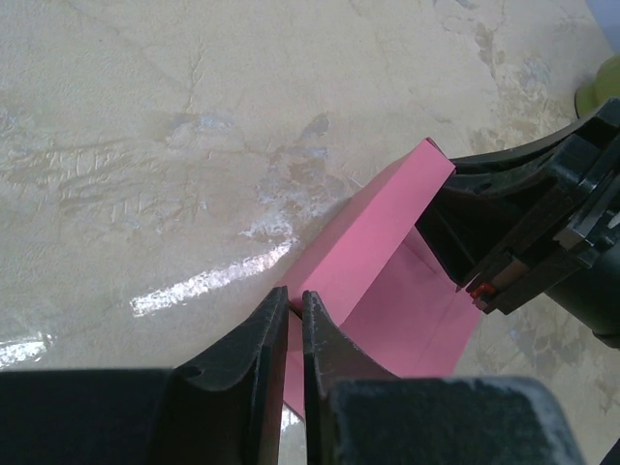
How far into the scene is point (356, 161), counting from the camera?
28.6 cm
In terms of distance from the camera, by what margin does point (306, 82) exceed point (589, 249)?
15.6 cm
I'm wondering how far point (356, 161) is from point (216, 221).
11.7 cm
Tell me how far into the scene point (216, 221) sits, measured from the camera.
22.8 cm
